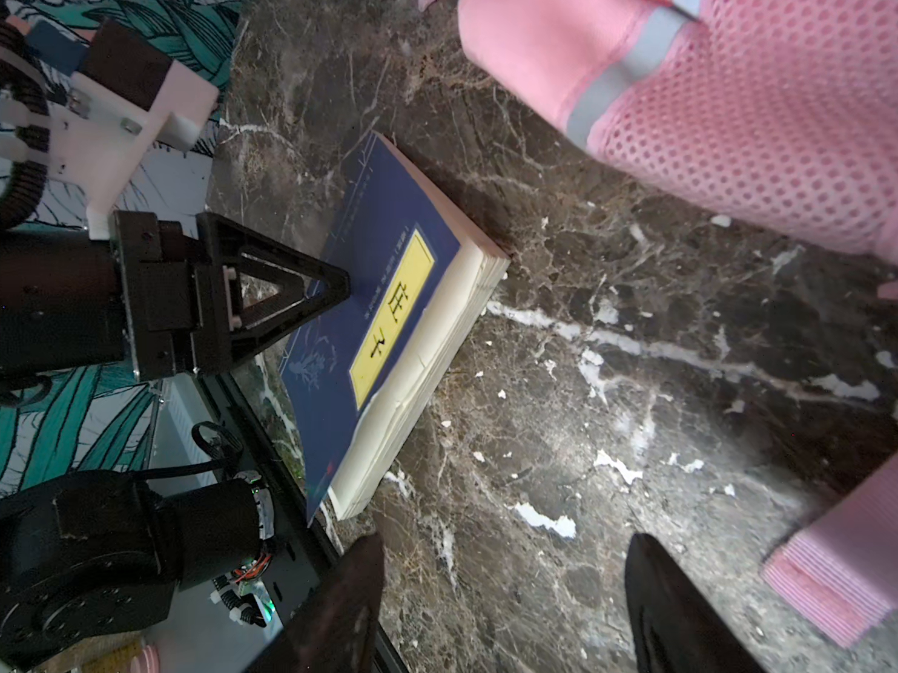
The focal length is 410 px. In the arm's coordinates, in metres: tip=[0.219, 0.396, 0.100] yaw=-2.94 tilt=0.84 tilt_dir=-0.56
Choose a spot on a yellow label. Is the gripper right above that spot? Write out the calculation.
Yellow label: at (414, 268)
Spot straight below the gripper: (629, 473)
Error right in the picture ≈ -0.097 m
Error up in the picture ≈ 0.083 m
Picture right, in the arm's axes = (cos(yaw), sin(yaw)) = (cos(-2.94), sin(-2.94)) = (-0.980, -0.200)
Picture up, in the arm's axes = (-sin(yaw), cos(yaw)) = (0.200, -0.980)
Move = error right * picture right + error up * picture up = -0.097 * (-0.980, -0.200) + 0.083 * (0.200, -0.980) = (0.112, -0.062) m
New position = tip + move = (0.219, 0.396) + (0.112, -0.062) = (0.331, 0.334) m
Distance to move = sqrt(0.112^2 + (-0.062)^2) = 0.128 m
Lined up (within 0.02 m)? 0.128 >= 0.02, so no
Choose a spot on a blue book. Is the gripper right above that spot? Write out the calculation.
Blue book: at (369, 356)
Spot straight below the gripper: (629, 473)
Error right in the picture ≈ -0.136 m
Error up in the picture ≈ 0.042 m
Picture right, in the arm's axes = (cos(yaw), sin(yaw)) = (cos(-2.94), sin(-2.94)) = (-0.980, -0.200)
Picture up, in the arm's axes = (-sin(yaw), cos(yaw)) = (0.200, -0.980)
Move = error right * picture right + error up * picture up = -0.136 * (-0.980, -0.200) + 0.042 * (0.200, -0.980) = (0.142, -0.014) m
New position = tip + move = (0.219, 0.396) + (0.142, -0.014) = (0.361, 0.382) m
Distance to move = sqrt(0.142^2 + (-0.014)^2) = 0.143 m
Lined up (within 0.02 m)? 0.143 >= 0.02, so no
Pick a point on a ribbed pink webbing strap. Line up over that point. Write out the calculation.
Ribbed pink webbing strap: at (834, 565)
Spot straight below the gripper: (629, 473)
Error right in the picture ≈ 0.062 m
Error up in the picture ≈ -0.014 m
Picture right, in the arm's axes = (cos(yaw), sin(yaw)) = (cos(-2.94), sin(-2.94)) = (-0.980, -0.200)
Picture up, in the arm's axes = (-sin(yaw), cos(yaw)) = (0.200, -0.980)
Move = error right * picture right + error up * picture up = 0.062 * (-0.980, -0.200) + (-0.014) * (0.200, -0.980) = (-0.064, 0.001) m
New position = tip + move = (0.219, 0.396) + (-0.064, 0.001) = (0.155, 0.397) m
Distance to move = sqrt((-0.064)^2 + 0.001^2) = 0.064 m
Lined up to begin with (within 0.02 m)? 0.064 >= 0.02, so no
